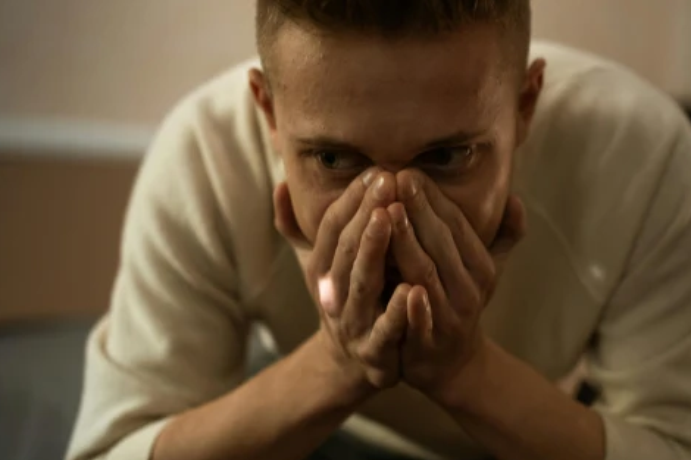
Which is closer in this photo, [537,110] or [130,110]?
[537,110]

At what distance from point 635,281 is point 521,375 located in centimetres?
11

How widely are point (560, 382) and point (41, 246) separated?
3.34ft

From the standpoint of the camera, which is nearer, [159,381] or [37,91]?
[159,381]

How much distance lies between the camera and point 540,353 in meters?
0.71

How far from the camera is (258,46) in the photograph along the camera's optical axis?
1.89 ft

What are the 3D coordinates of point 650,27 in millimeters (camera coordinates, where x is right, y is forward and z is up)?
(197, 667, 131)

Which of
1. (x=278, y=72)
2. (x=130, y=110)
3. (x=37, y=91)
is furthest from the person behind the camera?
(x=37, y=91)

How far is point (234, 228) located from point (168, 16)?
14 cm

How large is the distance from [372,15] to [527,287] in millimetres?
260

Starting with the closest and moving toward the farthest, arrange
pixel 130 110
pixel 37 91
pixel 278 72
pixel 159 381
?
pixel 278 72, pixel 159 381, pixel 130 110, pixel 37 91

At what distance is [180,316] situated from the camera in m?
0.68

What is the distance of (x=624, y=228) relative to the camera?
0.66m

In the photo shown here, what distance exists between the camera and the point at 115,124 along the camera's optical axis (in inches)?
40.2

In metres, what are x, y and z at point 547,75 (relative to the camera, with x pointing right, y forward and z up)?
(0.13, 0.67, 0.10)

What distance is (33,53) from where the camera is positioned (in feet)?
3.46

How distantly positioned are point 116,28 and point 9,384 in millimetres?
454

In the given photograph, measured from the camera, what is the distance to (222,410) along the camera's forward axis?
639mm

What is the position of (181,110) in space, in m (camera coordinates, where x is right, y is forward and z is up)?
(-0.11, 0.72, 0.08)

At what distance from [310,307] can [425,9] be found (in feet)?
0.89

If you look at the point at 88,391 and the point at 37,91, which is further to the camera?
the point at 37,91

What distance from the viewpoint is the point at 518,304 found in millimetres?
701

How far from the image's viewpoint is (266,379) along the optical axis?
2.09 feet
